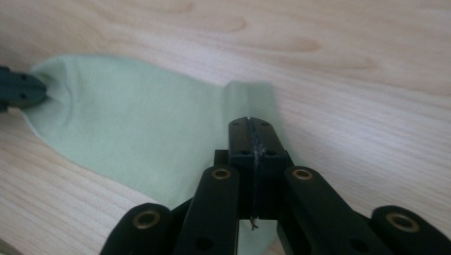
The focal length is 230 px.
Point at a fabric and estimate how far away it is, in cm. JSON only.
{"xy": [130, 118], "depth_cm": 13.8}
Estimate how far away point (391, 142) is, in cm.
13.2
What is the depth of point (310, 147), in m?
0.136
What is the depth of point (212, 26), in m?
0.161
